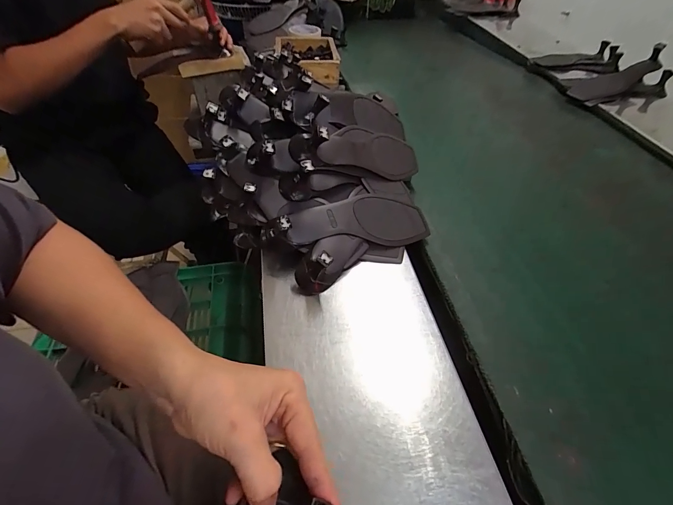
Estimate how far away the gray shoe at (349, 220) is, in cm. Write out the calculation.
Edges: (289, 220), (425, 221)
Real span across the line of sight ≈ 18.9 cm
Span in pixels = √((425 - 289)² + (221 - 220)²) = 136 px
Focal length ≈ 350 px
Distance from the camera = focal length × real span / span in pixels = 350 × 18.9 / 136 = 48.6 cm
